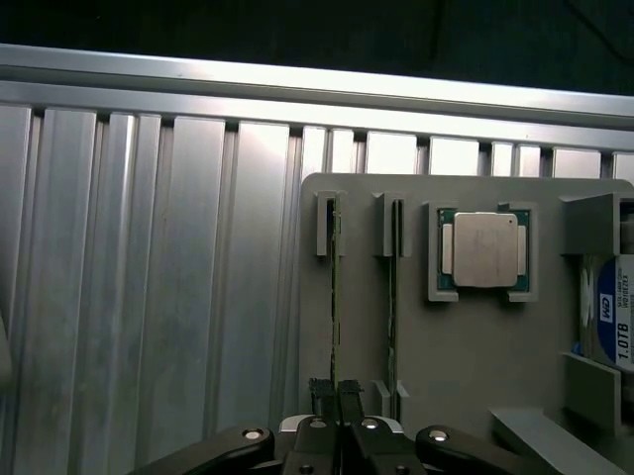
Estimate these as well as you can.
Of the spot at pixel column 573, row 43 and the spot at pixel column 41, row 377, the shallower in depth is the spot at pixel column 41, row 377.
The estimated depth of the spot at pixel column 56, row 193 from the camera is 0.24 m.
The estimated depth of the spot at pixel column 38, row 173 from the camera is 0.24 m.
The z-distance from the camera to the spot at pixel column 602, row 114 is 0.25 m.
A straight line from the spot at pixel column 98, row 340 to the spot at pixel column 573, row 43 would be 1.45 m long.
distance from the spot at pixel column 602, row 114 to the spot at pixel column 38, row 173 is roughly 0.36 m
